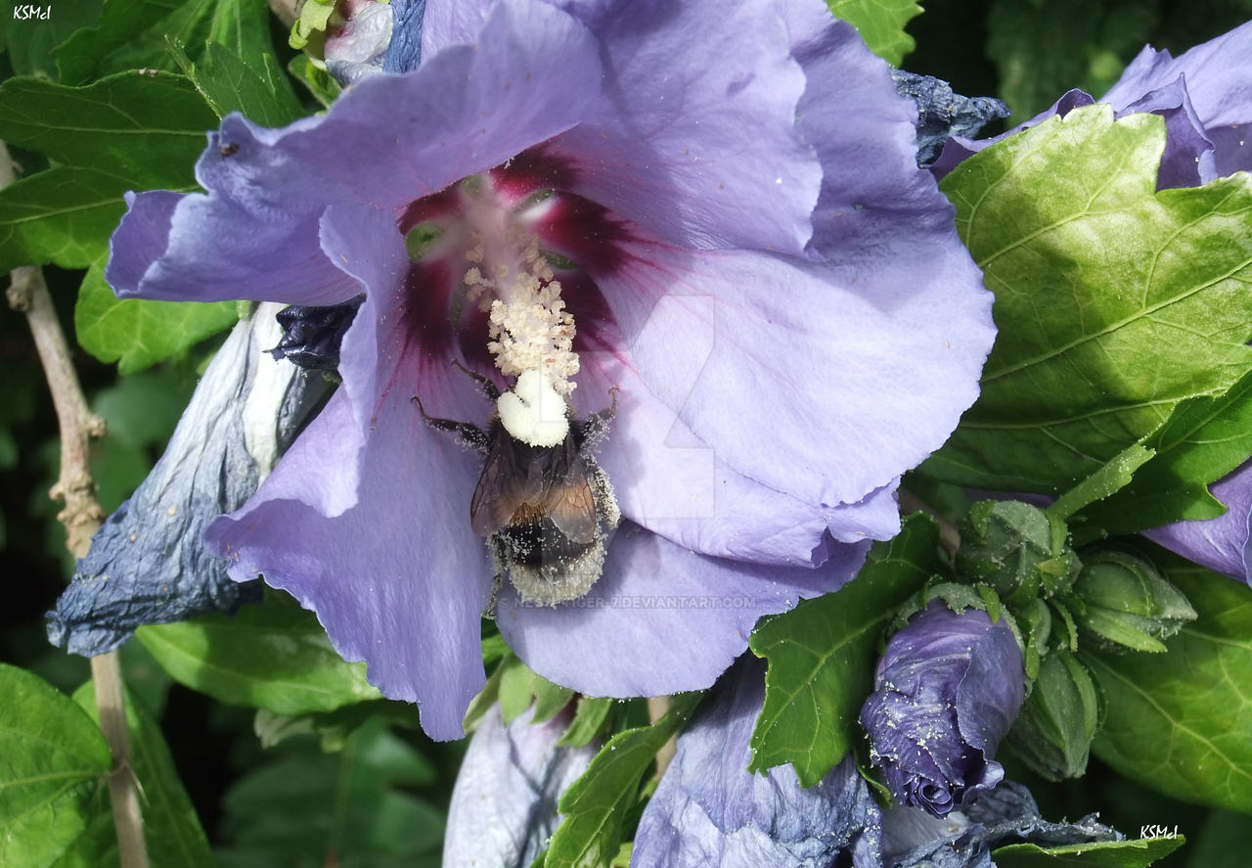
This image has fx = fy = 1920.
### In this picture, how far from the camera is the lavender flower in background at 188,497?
18 cm

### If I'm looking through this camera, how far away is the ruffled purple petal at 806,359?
17 cm

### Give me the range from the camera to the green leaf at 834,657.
18 cm

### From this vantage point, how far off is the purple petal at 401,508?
17 cm

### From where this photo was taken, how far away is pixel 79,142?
20 cm

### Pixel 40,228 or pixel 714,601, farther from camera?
Pixel 40,228

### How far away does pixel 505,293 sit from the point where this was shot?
18 cm

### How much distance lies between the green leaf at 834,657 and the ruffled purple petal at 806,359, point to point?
3 cm

